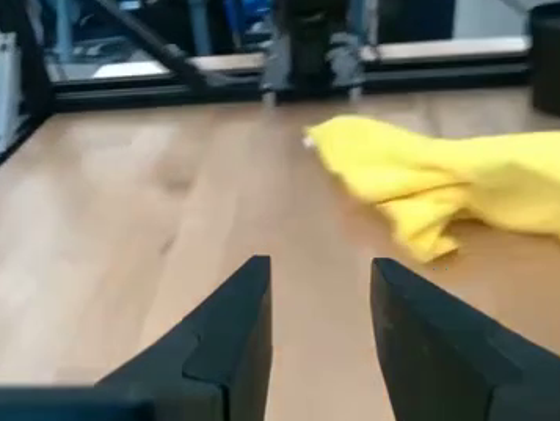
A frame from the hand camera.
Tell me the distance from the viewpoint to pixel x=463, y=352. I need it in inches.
approximately 2.6 inches
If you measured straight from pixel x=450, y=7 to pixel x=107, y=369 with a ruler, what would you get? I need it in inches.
approximately 85.2 inches
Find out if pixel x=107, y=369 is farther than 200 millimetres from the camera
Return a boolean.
true
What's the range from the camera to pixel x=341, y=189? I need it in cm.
approximately 46.2 centimetres
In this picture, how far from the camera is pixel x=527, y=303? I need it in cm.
approximately 32.8 centimetres
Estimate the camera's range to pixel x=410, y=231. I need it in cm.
approximately 37.0 centimetres
